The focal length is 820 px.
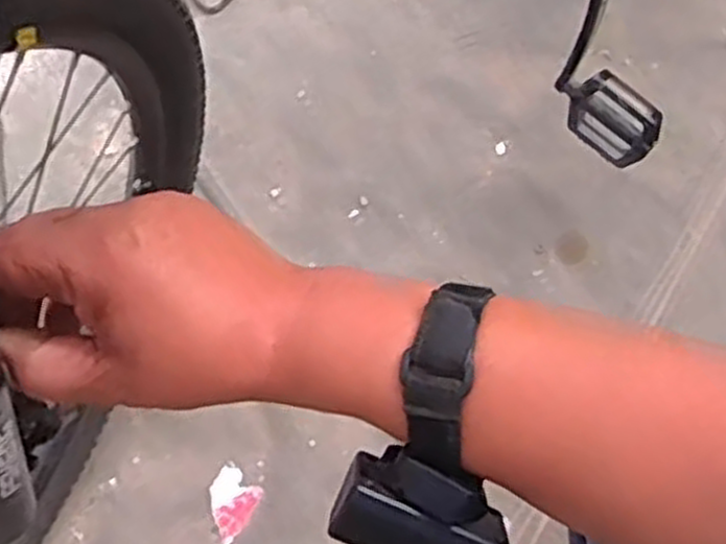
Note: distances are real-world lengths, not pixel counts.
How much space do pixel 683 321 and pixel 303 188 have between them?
0.418 m

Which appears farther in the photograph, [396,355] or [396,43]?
[396,43]

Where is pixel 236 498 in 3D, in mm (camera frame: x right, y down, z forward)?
(-111, 204, 787)

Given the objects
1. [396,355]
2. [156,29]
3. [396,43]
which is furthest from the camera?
[396,43]

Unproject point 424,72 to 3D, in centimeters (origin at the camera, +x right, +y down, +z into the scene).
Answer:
(7.3, -23.2, 93.2)

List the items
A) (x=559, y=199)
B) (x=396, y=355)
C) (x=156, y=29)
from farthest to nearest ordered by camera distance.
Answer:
(x=559, y=199), (x=156, y=29), (x=396, y=355)

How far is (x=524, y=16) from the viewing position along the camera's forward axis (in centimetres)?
93.9

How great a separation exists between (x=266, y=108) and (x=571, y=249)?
37.4cm

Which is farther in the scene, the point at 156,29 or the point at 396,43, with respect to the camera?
the point at 396,43

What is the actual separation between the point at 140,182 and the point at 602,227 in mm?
459

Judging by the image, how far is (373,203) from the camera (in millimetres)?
869

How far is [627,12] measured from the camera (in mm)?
933

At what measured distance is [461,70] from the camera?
3.042 feet

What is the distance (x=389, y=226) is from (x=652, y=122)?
0.940 ft

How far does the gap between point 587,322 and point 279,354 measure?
0.119m

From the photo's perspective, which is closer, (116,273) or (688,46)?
(116,273)

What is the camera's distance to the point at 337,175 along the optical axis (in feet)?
2.922

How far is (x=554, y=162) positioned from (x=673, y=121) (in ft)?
0.473

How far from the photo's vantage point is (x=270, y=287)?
33.5 centimetres

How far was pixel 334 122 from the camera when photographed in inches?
35.92

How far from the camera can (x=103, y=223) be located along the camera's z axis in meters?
0.324

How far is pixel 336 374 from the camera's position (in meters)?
0.324

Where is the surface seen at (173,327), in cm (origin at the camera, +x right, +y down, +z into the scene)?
(-6.9, 2.0, 32.3)
